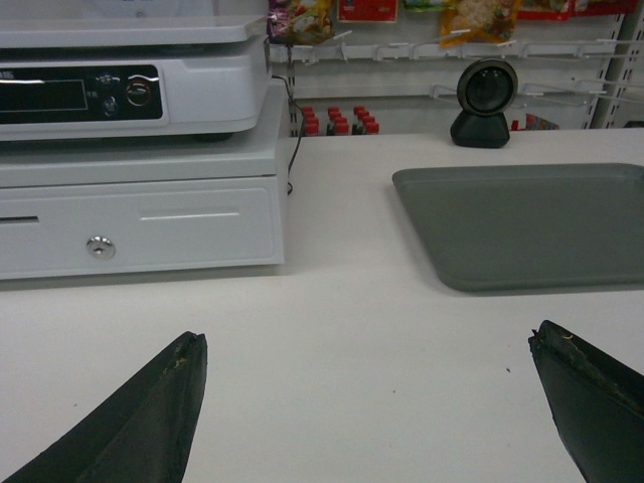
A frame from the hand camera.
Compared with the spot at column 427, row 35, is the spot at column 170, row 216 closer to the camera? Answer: Yes.
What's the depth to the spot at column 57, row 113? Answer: 28.3cm.
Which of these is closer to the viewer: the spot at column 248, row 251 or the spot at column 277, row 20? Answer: The spot at column 248, row 251.
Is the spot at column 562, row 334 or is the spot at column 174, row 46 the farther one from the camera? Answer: The spot at column 174, row 46.
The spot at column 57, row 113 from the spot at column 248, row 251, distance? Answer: 16.8cm.
